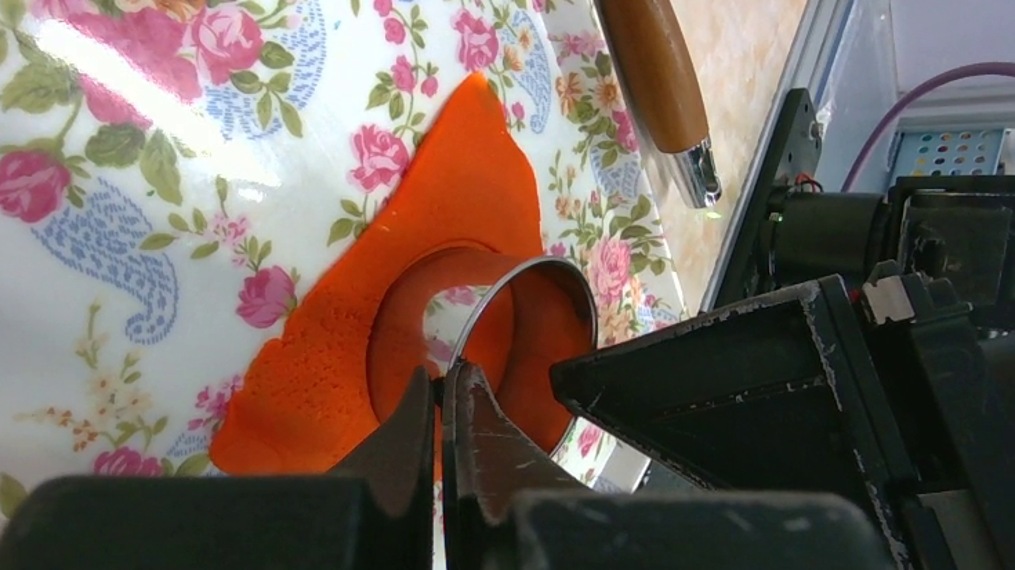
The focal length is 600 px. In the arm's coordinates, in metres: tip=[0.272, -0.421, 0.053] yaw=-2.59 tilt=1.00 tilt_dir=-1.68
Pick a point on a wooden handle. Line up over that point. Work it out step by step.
Wooden handle: at (649, 48)
Going straight down, the gripper lands at: (386, 360)
Gap right in the picture: about 0.125 m
Gap up in the picture: about 0.105 m
Picture right, in the arm's axes = (cos(yaw), sin(yaw)) = (cos(-2.59), sin(-2.59)) = (-0.852, -0.524)
Picture up, in the arm's axes = (-sin(yaw), cos(yaw)) = (0.524, -0.852)
Move = gap right * picture right + gap up * picture up = 0.125 * (-0.852, -0.524) + 0.105 * (0.524, -0.852) = (-0.051, -0.155) m
Target = tip + move = (0.272, -0.421) + (-0.051, -0.155) = (0.221, -0.576) m
Distance to move = sqrt((-0.051)^2 + (-0.155)^2) = 0.163 m
Lined up before the move (within 0.02 m)? 0.163 >= 0.02, so no
